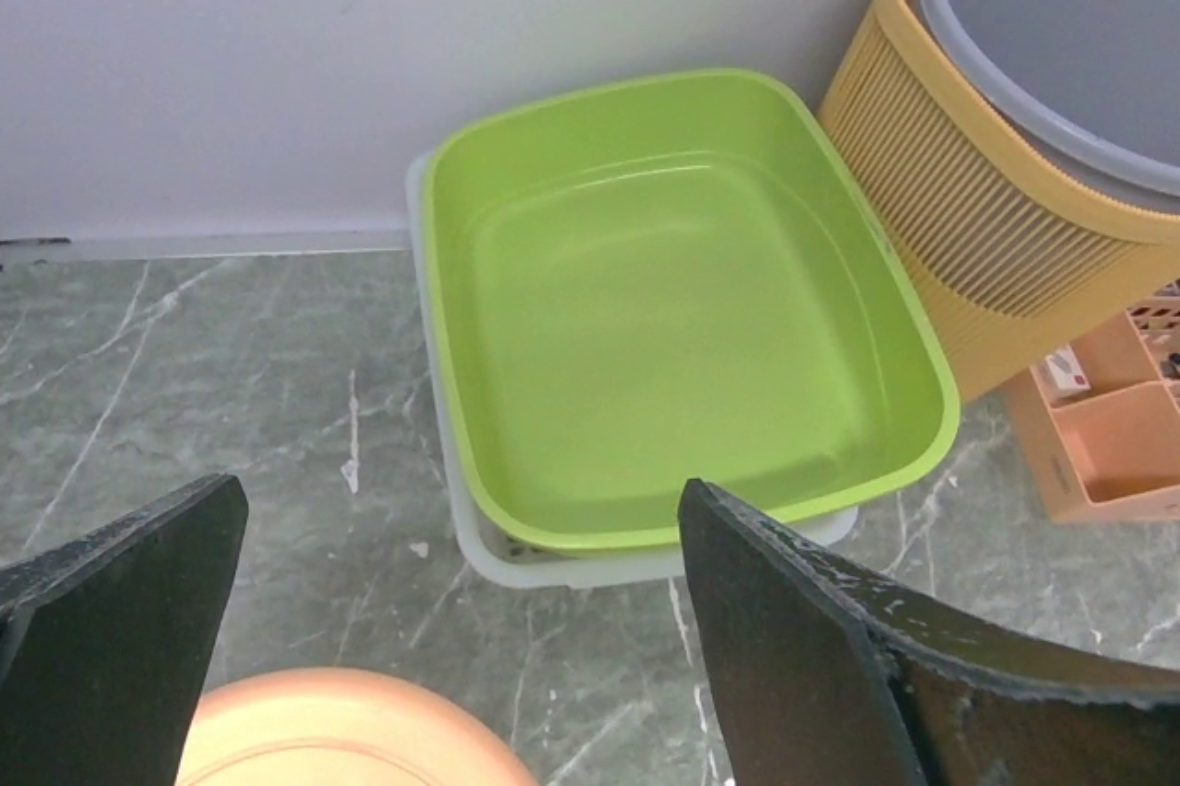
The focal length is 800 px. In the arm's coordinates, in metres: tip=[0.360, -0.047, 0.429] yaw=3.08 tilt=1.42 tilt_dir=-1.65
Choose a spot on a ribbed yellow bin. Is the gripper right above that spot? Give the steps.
Ribbed yellow bin: pixel (1031, 254)
Where the gripper would land: (428, 684)
Gap right in the picture ≈ 0.321 m
Gap up in the picture ≈ 0.232 m
Picture right, in the arm's axes = (cos(yaw), sin(yaw)) = (cos(3.08), sin(3.08)) = (-0.998, 0.062)
Picture up, in the arm's axes = (-sin(yaw), cos(yaw)) = (-0.062, -0.998)
Move = gap right × picture right + gap up × picture up = 0.321 × (-0.998, 0.062) + 0.232 × (-0.062, -0.998) = (-0.335, -0.212) m
New position = tip + move = (0.360, -0.047) + (-0.335, -0.212) = (0.025, -0.259) m
Distance to move = √((-0.335)² + (-0.212)²) = 0.396 m
Lined up (within 0.02 m)? 0.396 ≥ 0.02, so no
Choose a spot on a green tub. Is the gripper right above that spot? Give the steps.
Green tub: pixel (685, 337)
Where the gripper would land: (428, 684)
Gap right in the picture ≈ 0.174 m
Gap up in the picture ≈ 0.266 m
Picture right, in the arm's axes = (cos(yaw), sin(yaw)) = (cos(3.08), sin(3.08)) = (-0.998, 0.062)
Picture up, in the arm's axes = (-sin(yaw), cos(yaw)) = (-0.062, -0.998)
Move = gap right × picture right + gap up × picture up = 0.174 × (-0.998, 0.062) + 0.266 × (-0.062, -0.998) = (-0.190, -0.255) m
New position = tip + move = (0.360, -0.047) + (-0.190, -0.255) = (0.170, -0.302) m
Distance to move = √((-0.190)² + (-0.255)²) = 0.318 m
Lined up (within 0.02 m)? 0.318 ≥ 0.02, so no
